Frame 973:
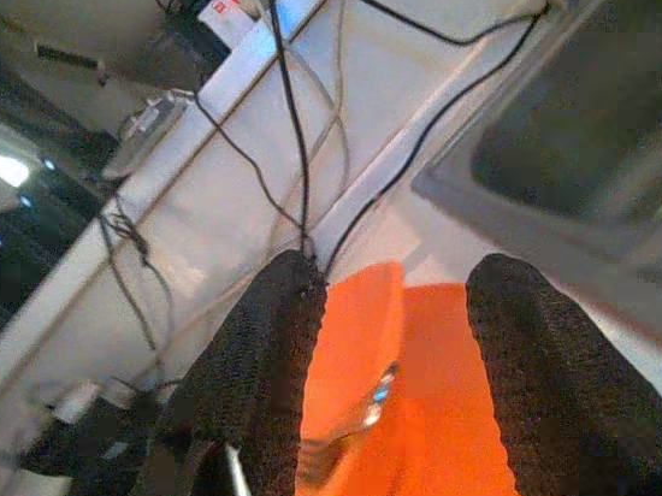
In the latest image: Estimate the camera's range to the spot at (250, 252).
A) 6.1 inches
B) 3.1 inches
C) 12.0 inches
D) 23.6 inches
D) 23.6 inches

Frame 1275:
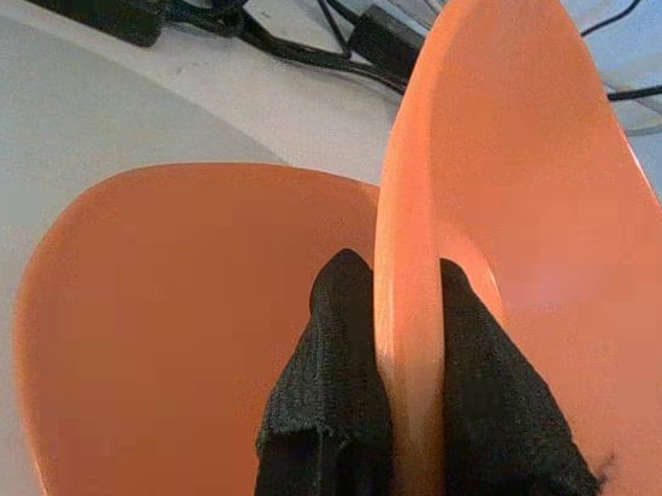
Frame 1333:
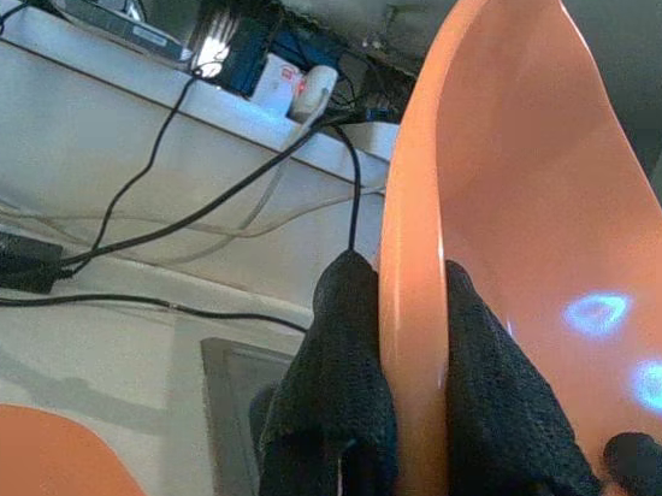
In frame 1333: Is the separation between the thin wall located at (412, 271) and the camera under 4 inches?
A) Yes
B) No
A) Yes

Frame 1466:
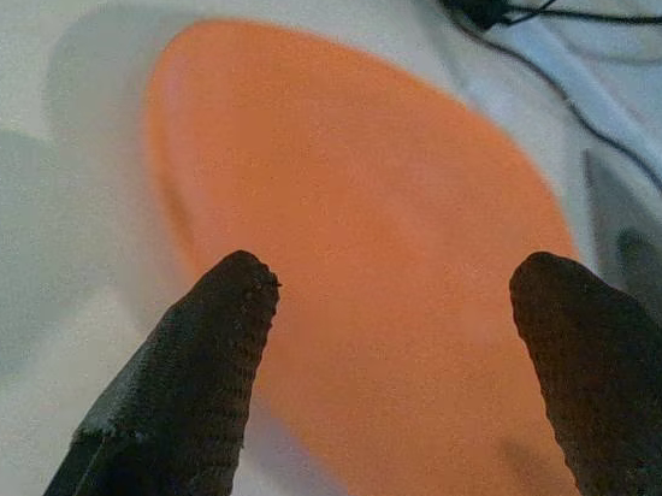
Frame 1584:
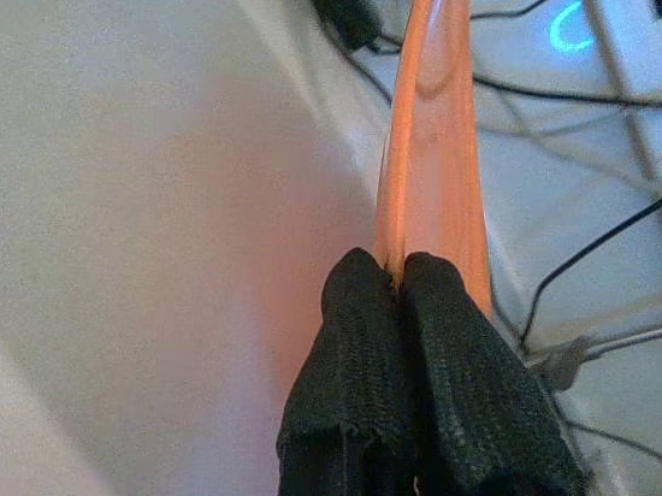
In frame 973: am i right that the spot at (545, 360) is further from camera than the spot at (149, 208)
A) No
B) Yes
A) No

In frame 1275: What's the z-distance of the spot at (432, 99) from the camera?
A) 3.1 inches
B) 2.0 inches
A) 3.1 inches

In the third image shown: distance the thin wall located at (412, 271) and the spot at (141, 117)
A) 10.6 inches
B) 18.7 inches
B) 18.7 inches

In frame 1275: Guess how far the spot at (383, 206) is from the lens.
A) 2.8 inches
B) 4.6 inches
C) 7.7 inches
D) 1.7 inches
A) 2.8 inches

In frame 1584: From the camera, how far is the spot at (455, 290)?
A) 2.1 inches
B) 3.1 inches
B) 3.1 inches

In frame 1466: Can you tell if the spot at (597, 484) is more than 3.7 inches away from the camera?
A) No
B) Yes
A) No

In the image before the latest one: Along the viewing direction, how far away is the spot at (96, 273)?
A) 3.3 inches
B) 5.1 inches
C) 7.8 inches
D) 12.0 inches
B) 5.1 inches

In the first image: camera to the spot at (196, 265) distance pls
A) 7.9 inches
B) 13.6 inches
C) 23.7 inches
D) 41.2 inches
C) 23.7 inches

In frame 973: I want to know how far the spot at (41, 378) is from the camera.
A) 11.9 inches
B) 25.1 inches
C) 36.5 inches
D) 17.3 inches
B) 25.1 inches

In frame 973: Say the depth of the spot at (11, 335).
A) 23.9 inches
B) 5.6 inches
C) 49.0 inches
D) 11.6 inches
A) 23.9 inches

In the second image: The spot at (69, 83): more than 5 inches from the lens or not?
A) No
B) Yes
B) Yes

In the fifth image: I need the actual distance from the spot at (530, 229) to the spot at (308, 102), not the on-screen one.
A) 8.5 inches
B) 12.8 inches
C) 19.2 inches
B) 12.8 inches

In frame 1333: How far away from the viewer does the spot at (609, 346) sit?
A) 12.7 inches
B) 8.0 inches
B) 8.0 inches

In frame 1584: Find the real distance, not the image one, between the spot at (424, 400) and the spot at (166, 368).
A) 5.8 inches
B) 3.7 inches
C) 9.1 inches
B) 3.7 inches

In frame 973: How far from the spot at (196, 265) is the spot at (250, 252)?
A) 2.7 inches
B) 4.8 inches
A) 2.7 inches

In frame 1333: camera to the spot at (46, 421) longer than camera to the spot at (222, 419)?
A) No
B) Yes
A) No

